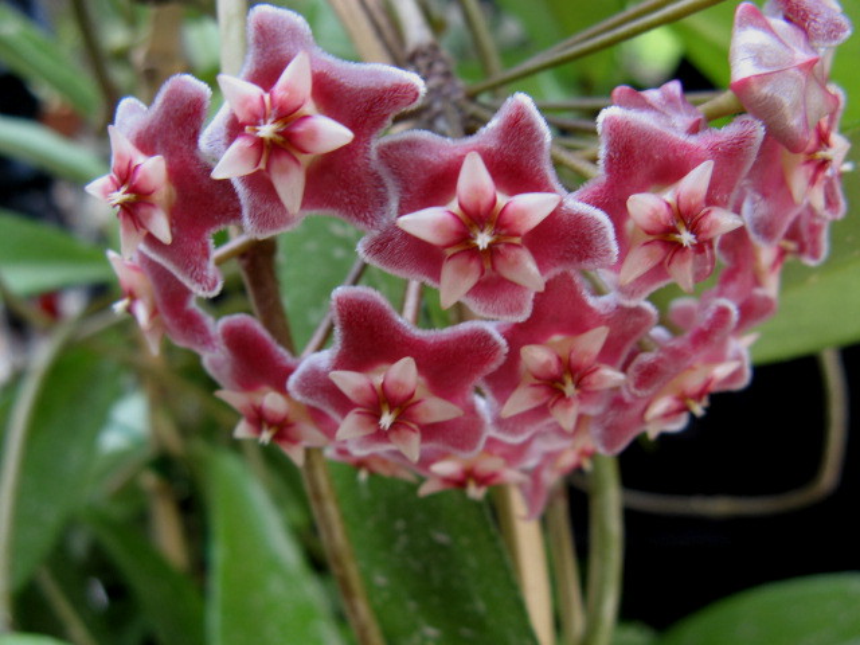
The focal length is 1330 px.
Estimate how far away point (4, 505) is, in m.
0.116
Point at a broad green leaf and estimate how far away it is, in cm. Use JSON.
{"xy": [61, 454], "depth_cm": 14.2}
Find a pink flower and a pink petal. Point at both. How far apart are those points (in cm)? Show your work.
Pink flower: pixel (485, 215), depth ≈ 7.7 cm
Pink petal: pixel (434, 226), depth ≈ 7.6 cm
Difference across the image ≈ 0.3 cm
Depth difference = 7.7 - 7.6 = 0.1 cm
Distance = sqrt(difference across the image^2 + depth difference^2) = sqrt(0.3^2 + 0.1^2) = 0.3 cm
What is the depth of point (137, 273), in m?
0.088
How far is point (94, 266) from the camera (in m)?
0.175
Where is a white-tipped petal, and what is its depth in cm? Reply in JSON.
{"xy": [286, 179], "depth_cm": 7.6}
